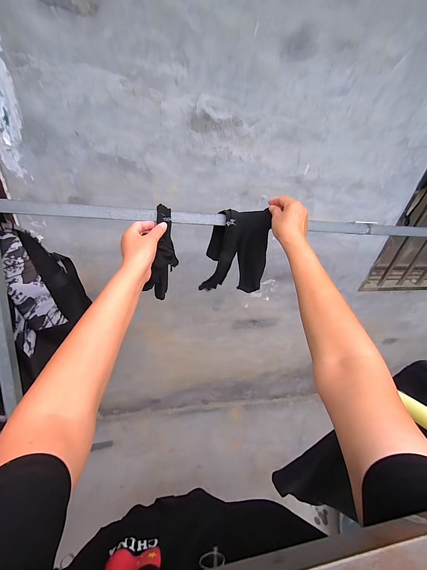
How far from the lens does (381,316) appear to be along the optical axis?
1310mm

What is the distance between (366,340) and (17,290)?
0.681m

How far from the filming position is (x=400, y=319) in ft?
4.466

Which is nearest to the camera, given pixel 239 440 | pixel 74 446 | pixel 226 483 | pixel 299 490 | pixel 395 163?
pixel 74 446

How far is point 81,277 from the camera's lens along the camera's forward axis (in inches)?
32.56

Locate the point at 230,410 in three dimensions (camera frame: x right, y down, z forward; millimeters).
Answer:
(105, 778, 1513)

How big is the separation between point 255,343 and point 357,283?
1.811 ft

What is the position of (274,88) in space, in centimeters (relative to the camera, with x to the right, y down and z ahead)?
(16.0, -51.3, 63.7)

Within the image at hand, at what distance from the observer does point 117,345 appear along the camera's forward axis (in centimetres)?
35.6

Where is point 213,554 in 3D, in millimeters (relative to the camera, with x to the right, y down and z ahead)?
(0, 262, 236)

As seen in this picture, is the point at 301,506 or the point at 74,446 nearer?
the point at 74,446

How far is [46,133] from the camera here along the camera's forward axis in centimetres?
60.7

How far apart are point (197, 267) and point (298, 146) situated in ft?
1.660

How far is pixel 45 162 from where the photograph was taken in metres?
0.644

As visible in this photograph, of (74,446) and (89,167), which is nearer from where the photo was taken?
(74,446)

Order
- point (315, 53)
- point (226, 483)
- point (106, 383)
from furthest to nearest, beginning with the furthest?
point (226, 483) > point (315, 53) > point (106, 383)

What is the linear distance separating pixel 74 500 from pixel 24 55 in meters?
1.625

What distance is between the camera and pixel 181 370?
1.324m

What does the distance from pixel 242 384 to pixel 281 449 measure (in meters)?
0.398

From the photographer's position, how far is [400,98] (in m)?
0.699

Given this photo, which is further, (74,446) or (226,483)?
(226,483)

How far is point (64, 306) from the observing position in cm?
63.7
